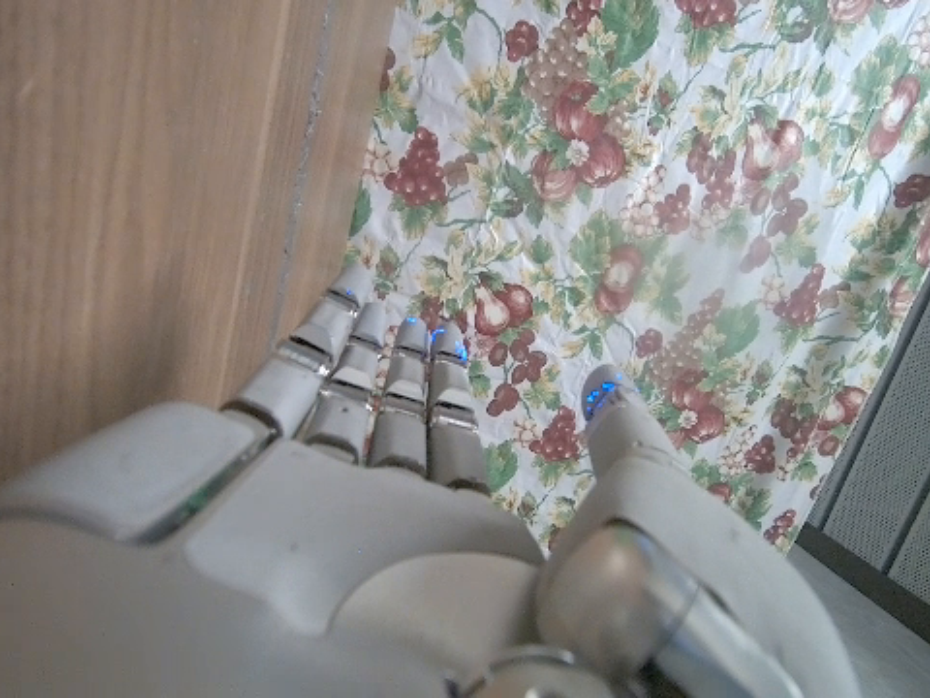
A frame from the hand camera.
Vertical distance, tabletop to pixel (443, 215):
0.115 metres
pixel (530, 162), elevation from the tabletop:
0.209 metres
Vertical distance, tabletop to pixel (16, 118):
0.000 metres
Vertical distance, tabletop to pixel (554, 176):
0.246 metres
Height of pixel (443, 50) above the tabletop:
0.066 metres
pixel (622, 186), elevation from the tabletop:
0.341 metres
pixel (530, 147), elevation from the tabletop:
0.204 metres
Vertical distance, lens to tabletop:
0.099 metres
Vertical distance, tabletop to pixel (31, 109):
0.000 metres
